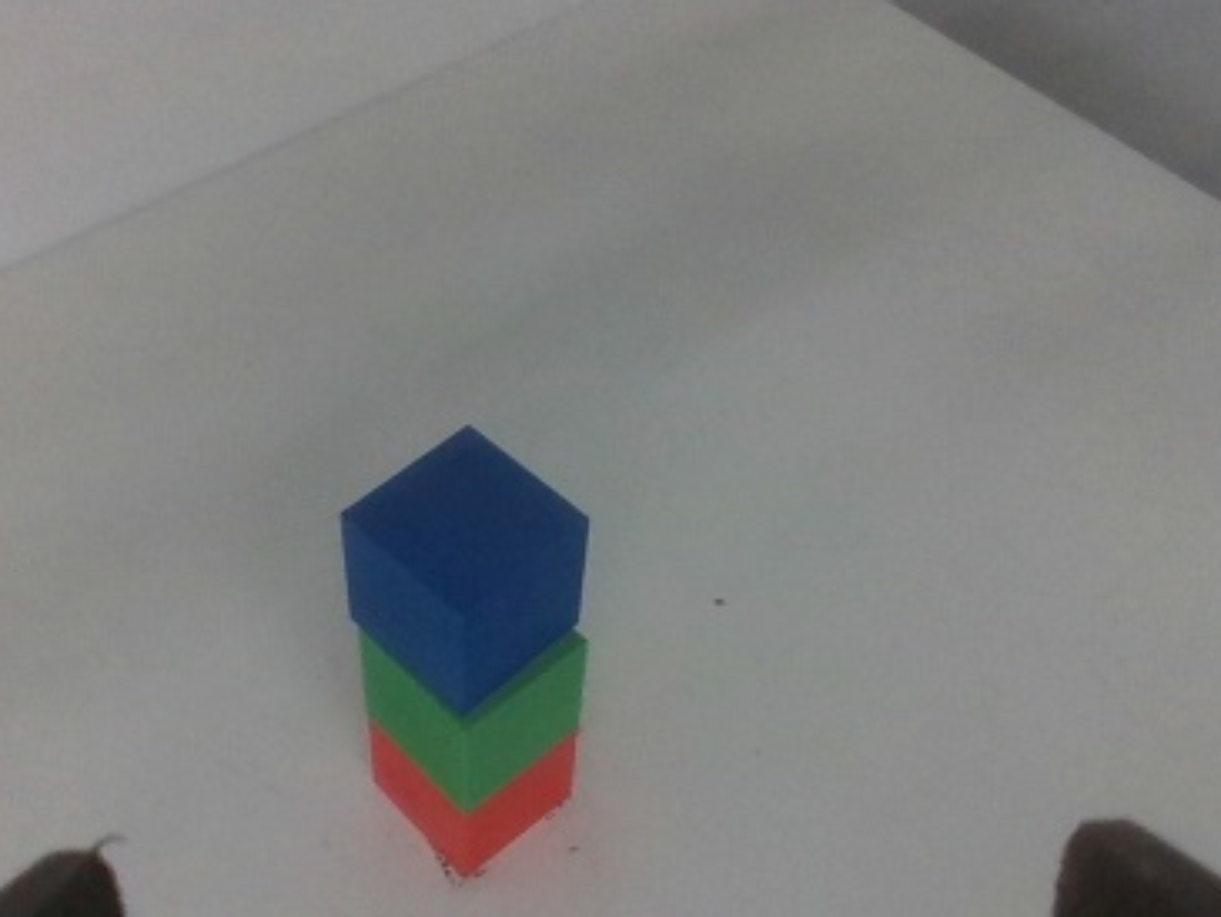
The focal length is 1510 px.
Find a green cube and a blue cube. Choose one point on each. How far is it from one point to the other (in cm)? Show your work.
Green cube: pixel (480, 747), depth ≈ 44.9 cm
Blue cube: pixel (463, 540), depth ≈ 41.0 cm
Difference across the image ≈ 6.1 cm
Depth difference = 44.9 − 41.0 = 3.9 cm
Distance = √(difference across the image² + depth difference²) = √(6.1² + 3.9²) = 7.2 cm
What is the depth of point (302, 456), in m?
0.63
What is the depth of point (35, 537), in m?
0.60
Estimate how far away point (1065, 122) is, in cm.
74.9
